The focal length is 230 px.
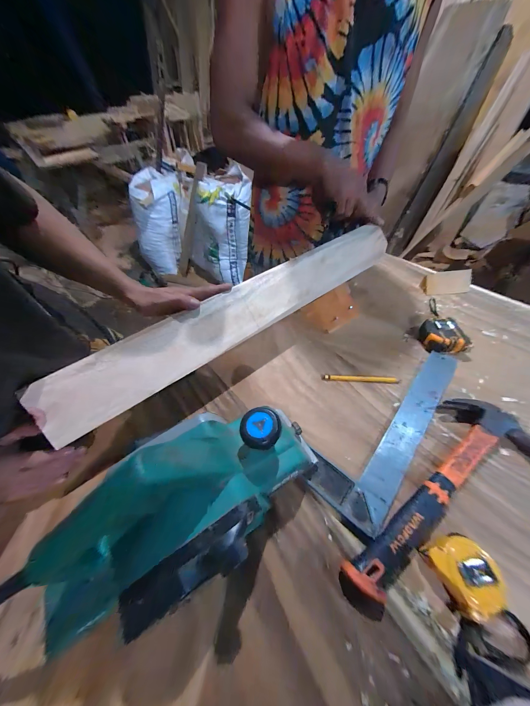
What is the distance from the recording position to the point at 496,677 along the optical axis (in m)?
0.21

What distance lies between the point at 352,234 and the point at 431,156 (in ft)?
6.85

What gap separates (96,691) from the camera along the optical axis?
22.6 cm

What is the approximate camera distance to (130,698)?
0.22 meters

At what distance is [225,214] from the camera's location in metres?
1.66

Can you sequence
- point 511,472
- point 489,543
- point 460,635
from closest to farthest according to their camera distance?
point 460,635, point 489,543, point 511,472

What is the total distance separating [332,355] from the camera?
471mm

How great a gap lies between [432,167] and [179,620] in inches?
109.03

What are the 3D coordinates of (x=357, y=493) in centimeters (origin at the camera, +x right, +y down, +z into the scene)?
(12.3, 18.7, 30.6)

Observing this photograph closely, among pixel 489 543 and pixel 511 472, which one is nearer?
pixel 489 543

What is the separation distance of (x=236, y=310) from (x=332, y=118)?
0.51 metres

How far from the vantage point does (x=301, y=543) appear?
0.29 meters

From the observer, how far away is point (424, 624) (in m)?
0.24

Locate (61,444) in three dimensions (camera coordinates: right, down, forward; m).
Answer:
(-0.278, 0.124, 0.314)

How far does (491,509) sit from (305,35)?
878 mm

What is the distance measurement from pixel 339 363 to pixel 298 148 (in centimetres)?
49.1

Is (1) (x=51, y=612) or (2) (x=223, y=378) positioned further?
(2) (x=223, y=378)

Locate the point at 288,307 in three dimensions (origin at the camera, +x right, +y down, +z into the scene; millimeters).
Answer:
(45, -88, 445)

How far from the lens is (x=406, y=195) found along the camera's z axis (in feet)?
6.62

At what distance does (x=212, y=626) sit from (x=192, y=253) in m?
2.32

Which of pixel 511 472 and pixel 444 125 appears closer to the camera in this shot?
pixel 511 472

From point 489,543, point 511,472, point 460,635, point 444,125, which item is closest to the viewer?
point 460,635

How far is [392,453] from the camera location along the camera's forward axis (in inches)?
13.34
